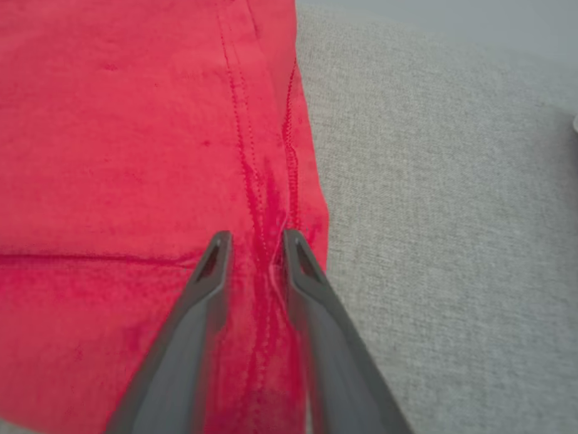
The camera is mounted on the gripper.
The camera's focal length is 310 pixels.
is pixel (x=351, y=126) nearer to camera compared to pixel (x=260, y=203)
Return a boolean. False
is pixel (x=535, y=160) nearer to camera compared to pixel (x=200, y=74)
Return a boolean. False
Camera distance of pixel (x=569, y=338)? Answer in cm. 12.4
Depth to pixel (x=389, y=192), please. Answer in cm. 14.1
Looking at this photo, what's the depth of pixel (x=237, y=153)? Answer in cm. 12.5
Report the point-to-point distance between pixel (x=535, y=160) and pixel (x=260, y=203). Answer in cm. 15.3
